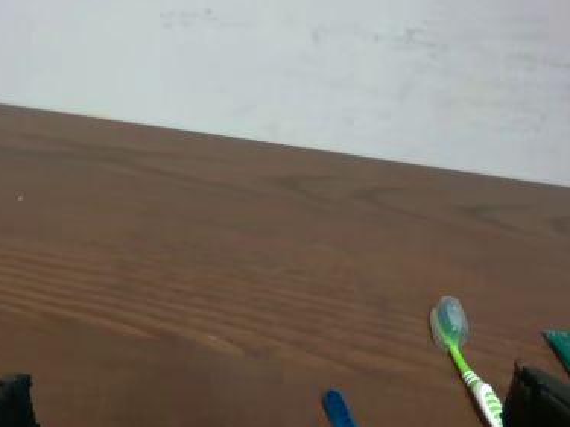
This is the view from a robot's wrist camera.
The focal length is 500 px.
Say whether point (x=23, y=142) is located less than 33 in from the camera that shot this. yep
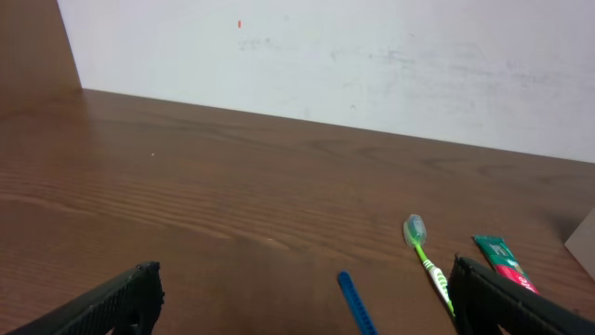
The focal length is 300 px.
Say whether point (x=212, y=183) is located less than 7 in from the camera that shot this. nope
